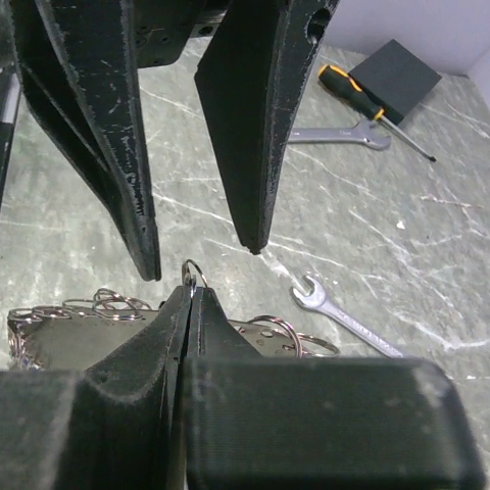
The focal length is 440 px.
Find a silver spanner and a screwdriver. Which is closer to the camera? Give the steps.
Silver spanner: at (314, 301), depth ≈ 43.0 cm
Screwdriver: at (336, 79), depth ≈ 59.7 cm
Comparison: 43.0 < 59.7
Closer to the camera: silver spanner
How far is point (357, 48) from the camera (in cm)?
72.0
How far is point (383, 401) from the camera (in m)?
0.032
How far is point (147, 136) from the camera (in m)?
0.478
